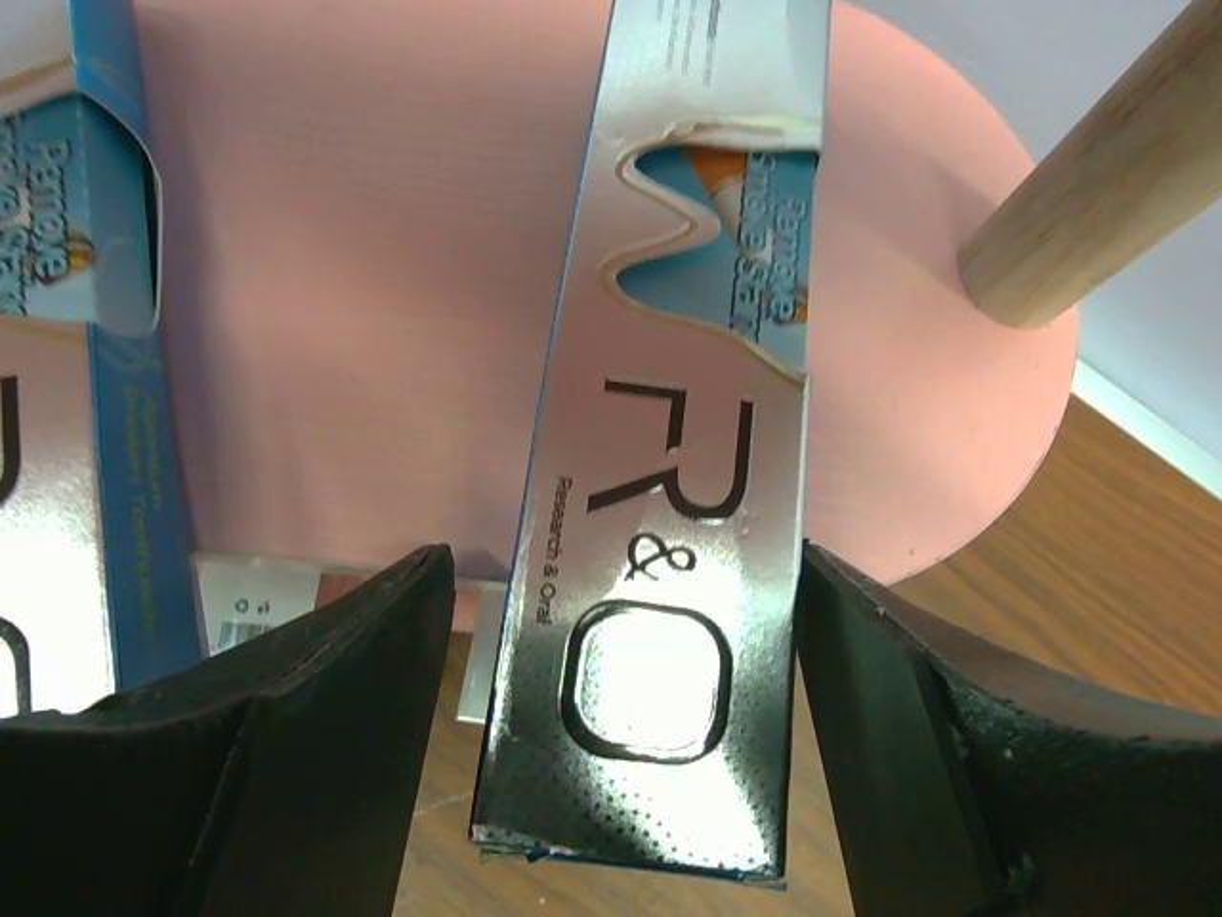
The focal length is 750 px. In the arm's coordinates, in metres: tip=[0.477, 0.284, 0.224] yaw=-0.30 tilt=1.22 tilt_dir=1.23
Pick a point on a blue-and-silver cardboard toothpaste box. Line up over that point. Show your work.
Blue-and-silver cardboard toothpaste box: pixel (100, 606)
Where the gripper would land: (619, 560)
Error right in the picture ≈ -0.080 m
Error up in the picture ≈ -0.016 m
Picture right, in the arm's axes = (cos(yaw), sin(yaw)) = (cos(-0.30), sin(-0.30)) = (0.955, -0.296)
Picture up, in the arm's axes = (-sin(yaw), cos(yaw)) = (0.296, 0.955)
Move = error right × picture right + error up × picture up = -0.080 × (0.955, -0.296) + (-0.016) × (0.296, 0.955) = (-0.081, 0.008) m
Goal = tip + move = (0.477, 0.284) + (-0.081, 0.008) = (0.396, 0.292) m
Length of the move = √((-0.081)² + 0.008²) = 0.081 m
Lined up to begin with (within 0.02 m)? 0.081 ≥ 0.02, so no
